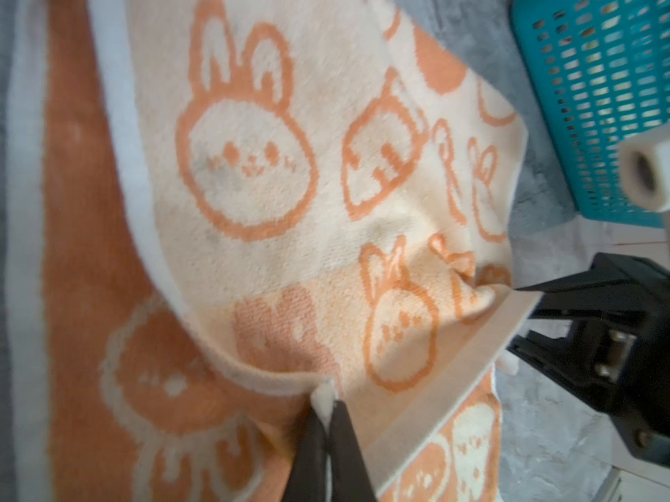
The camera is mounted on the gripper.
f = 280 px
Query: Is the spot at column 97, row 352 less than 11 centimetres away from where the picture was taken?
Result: yes
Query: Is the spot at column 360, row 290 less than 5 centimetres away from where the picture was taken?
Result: no
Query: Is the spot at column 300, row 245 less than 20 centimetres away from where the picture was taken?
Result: yes
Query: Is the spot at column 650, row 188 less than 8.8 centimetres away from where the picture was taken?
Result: no
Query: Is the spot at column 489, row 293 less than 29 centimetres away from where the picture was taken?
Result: yes
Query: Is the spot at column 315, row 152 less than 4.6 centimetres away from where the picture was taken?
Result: no
